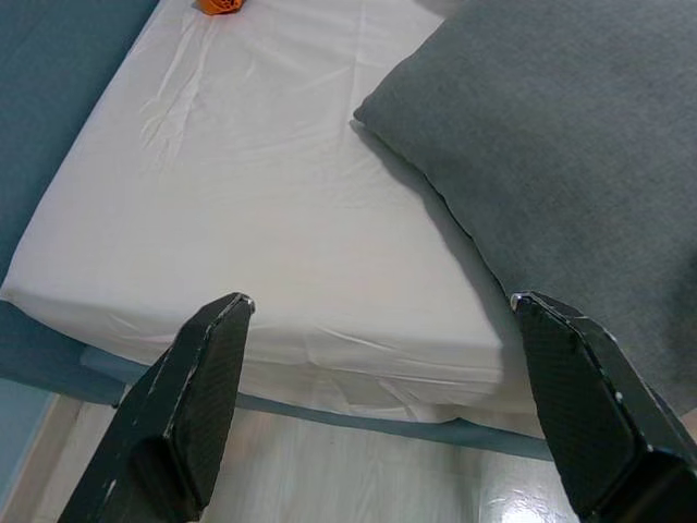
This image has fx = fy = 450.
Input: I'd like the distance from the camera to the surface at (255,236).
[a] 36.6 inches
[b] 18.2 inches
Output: b
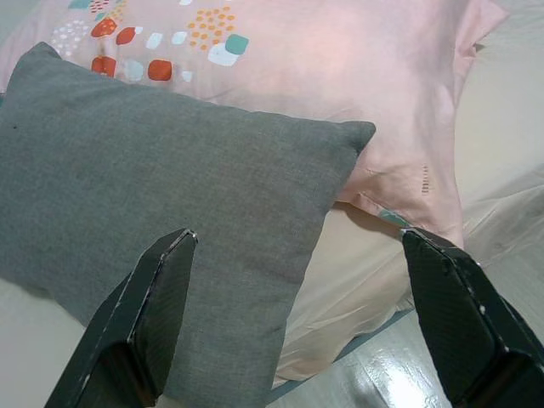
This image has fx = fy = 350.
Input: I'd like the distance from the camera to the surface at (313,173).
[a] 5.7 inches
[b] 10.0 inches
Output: b
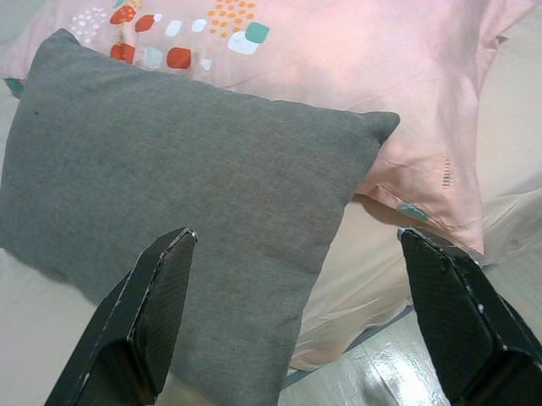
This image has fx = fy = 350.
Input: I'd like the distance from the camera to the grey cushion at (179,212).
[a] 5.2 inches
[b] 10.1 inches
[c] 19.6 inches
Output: b
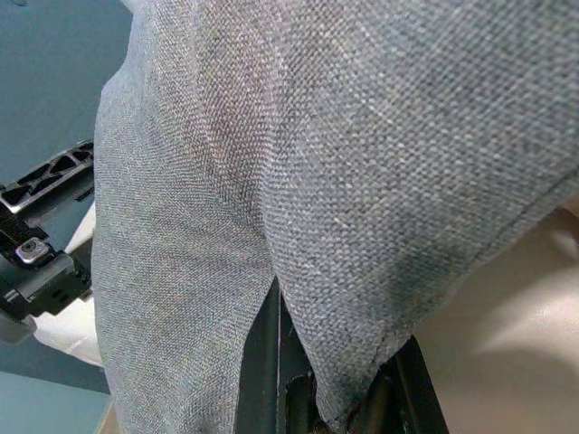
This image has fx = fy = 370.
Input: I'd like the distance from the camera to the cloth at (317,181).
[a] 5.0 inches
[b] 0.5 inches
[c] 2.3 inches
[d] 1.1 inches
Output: c
